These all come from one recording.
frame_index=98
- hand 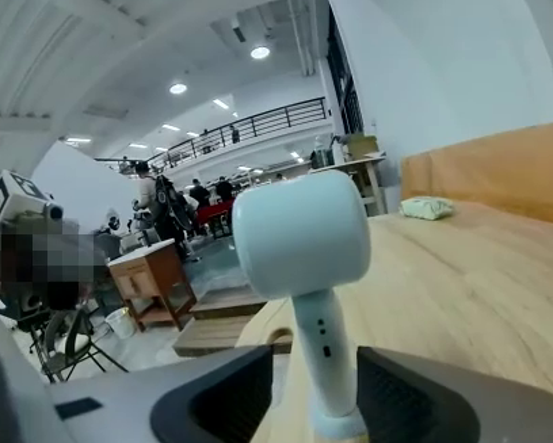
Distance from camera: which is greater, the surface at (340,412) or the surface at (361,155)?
surface at (361,155)
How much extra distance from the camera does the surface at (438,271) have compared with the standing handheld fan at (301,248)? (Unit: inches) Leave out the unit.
7.2
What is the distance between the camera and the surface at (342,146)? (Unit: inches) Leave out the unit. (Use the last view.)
65.5
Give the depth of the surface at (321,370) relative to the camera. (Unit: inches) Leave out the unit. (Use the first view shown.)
3.8
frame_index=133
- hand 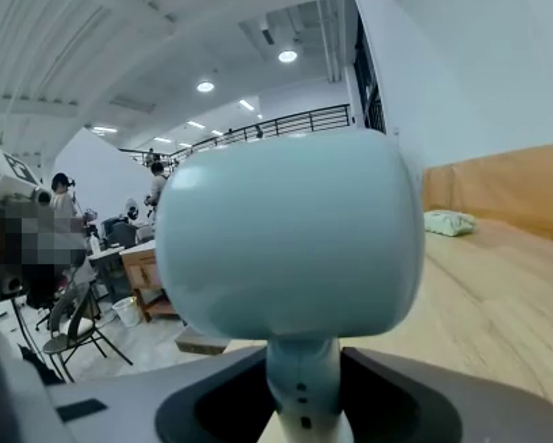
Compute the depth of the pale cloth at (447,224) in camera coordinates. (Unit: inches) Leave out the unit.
18.7
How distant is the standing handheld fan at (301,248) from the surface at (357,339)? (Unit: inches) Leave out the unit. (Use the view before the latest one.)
7.1
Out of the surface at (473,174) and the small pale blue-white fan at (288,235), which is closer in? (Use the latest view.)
small pale blue-white fan at (288,235)
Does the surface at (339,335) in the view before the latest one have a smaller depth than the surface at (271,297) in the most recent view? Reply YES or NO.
NO.
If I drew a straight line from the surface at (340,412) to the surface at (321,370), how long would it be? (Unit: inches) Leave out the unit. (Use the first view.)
1.8
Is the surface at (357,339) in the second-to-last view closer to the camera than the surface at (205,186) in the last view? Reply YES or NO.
NO.
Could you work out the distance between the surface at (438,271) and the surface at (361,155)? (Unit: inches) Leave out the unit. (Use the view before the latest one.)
63.8
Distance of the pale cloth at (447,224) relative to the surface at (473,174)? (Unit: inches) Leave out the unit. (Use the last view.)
19.1
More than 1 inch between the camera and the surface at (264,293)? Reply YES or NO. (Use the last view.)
YES.
